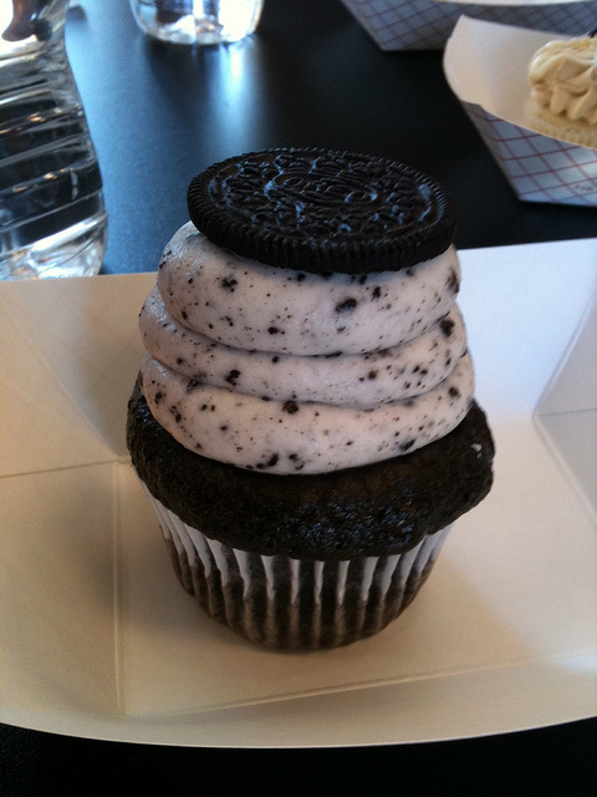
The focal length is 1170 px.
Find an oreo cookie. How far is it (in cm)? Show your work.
Pixel: (323, 211)
Edges: (187, 198), (455, 223)
Size in pixels = √((455 − 187)² + (223 − 198)²) = 269 px
Actual size ≈ 4.6 cm
Depth = focal length × actual size ÷ size in pixels = 1170 × 4.6 ÷ 269 = 20.0 cm
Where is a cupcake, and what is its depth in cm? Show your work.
Pixel: (306, 395)
Edges: (302, 645), (314, 152)
Size in pixels = √((314 − 302)² + (645 − 152)²) = 493 px
Actual size ≈ 8.6 cm
Depth = focal length × actual size ÷ size in pixels = 1170 × 8.6 ÷ 493 = 20.4 cm
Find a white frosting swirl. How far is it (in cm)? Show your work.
Pixel: (301, 424)
Edges: (159, 421), (455, 424)
Size in pixels = √((455 − 159)² + (424 − 421)²) = 296 px
Actual size ≈ 5.1 cm
Depth = focal length × actual size ÷ size in pixels = 1170 × 5.1 ÷ 296 = 20.2 cm
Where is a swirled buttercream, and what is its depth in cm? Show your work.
Pixel: (301, 359)
Edges: (144, 344), (473, 374)
Size in pixels = √((473 − 144)² + (374 − 344)²) = 330 px
Actual size ≈ 5.7 cm
Depth = focal length × actual size ÷ size in pixels = 1170 × 5.7 ÷ 330 = 20.2 cm
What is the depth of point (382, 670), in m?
0.227
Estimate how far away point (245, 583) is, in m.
0.222
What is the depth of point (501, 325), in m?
0.289
